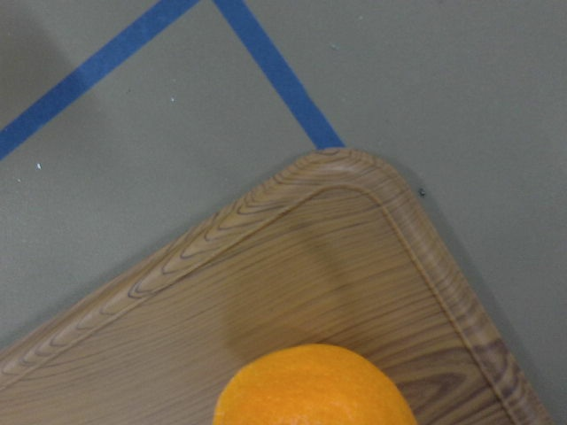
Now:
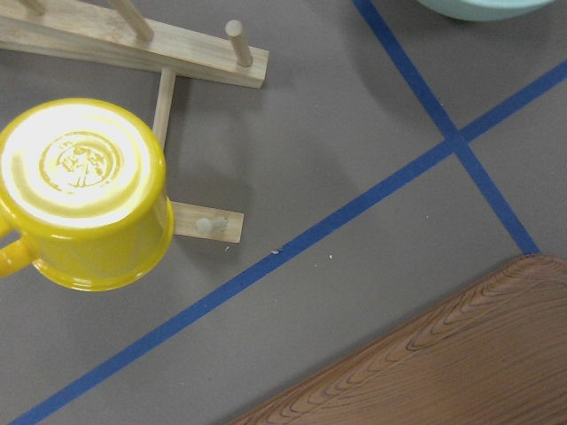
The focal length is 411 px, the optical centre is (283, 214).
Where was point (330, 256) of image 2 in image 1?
[38, 165]
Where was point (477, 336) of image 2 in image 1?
[229, 274]
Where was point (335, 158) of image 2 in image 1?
[34, 17]
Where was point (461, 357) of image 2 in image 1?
[206, 306]
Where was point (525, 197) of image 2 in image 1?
[319, 59]
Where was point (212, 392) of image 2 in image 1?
out of view
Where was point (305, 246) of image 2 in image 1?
[3, 152]
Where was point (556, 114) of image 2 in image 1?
out of view
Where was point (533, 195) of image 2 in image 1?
[332, 55]
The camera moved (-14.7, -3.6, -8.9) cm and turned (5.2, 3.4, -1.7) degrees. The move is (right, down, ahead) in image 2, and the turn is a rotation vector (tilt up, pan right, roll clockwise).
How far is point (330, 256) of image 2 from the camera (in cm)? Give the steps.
In image 1: (38, 165)
Lens distortion: small
With the camera's turn undone = (38, 165) rotated by (-5.2, -3.4, 1.7) degrees = (7, 194)
Disparity in x = 7 - 330 = -323 px
Pixels from centre = 7 - 283 = -276 px
Depth = (focal length · move right - pixels from centre · move ahead) / disparity = (411 · (-14.7) - (-276) · (-8.9)) / (-323) = (-6041.7 - 2456.4) / (-323) = -8498.1 / (-323) = 26.3 cm
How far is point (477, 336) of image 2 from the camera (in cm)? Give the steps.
In image 1: (229, 274)
Lens distortion: small
With the camera's turn undone = (229, 274) rotated by (-5.2, -3.4, 1.7) degrees = (200, 311)
Disparity in x = 200 - 477 = -277 px
Pixels from centre = 200 - 283 = -83 px
Depth = (focal length · move right - pixels from centre · move ahead) / disparity = (411 · (-14.7) - (-83) · (-8.9)) / (-277) = (-6041.7 - 738.7) / (-277) = -6780.4 / (-277) = 24.5 cm
